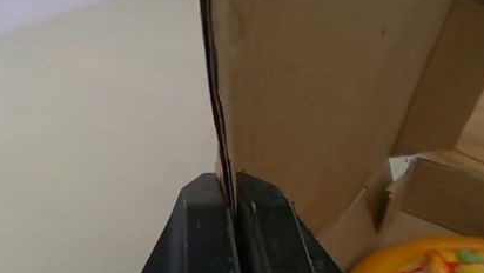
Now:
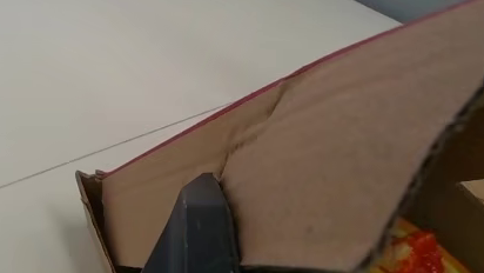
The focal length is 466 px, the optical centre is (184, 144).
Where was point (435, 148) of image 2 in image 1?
on the gripper
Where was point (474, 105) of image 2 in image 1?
on the gripper
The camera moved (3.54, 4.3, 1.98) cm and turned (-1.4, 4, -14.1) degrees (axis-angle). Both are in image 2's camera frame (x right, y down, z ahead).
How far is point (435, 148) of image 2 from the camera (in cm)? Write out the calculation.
In image 1: it moves with the camera, so can't triangulate
Depth by eye ≈ 6.0 cm
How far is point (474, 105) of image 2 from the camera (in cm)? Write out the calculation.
In image 1: it moves with the camera, so can't triangulate
Depth by eye ≈ 6.1 cm
